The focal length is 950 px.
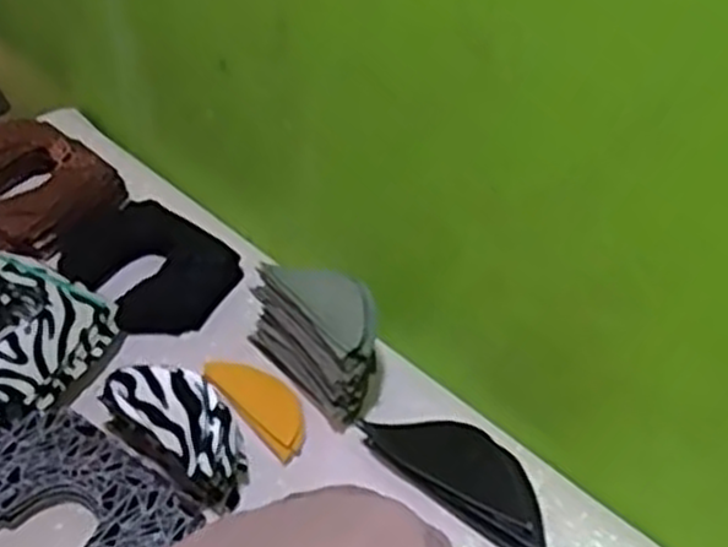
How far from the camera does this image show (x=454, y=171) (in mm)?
680

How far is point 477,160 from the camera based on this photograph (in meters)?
0.660

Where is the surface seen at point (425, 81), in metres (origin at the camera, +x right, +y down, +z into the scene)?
(0.044, -0.135, 0.672)

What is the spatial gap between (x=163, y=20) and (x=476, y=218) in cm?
38.4

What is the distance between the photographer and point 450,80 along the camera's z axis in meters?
0.655

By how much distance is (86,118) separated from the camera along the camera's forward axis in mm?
1058

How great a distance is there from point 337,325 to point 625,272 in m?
0.217

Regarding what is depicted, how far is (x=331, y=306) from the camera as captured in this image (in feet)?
2.363

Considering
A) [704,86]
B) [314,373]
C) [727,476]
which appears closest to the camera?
[704,86]

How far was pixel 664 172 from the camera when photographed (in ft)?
1.820

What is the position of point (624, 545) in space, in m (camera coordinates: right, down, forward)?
(0.187, 0.195, 0.679)

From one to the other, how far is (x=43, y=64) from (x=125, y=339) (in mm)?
438

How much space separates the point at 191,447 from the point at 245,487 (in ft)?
0.229

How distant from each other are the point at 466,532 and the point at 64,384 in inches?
12.80

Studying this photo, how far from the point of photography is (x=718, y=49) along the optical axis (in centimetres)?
50.3

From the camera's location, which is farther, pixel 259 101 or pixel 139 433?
pixel 259 101

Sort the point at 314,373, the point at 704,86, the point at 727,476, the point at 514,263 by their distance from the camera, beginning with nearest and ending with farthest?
the point at 704,86 → the point at 727,476 → the point at 514,263 → the point at 314,373

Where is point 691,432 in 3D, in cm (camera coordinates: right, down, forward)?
(20.8, 10.1, 60.4)

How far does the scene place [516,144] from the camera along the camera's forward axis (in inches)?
24.64

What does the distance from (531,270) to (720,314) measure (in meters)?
0.138

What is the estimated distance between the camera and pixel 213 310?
0.830 m

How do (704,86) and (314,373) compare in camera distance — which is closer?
(704,86)

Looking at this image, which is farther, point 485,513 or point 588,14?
point 485,513
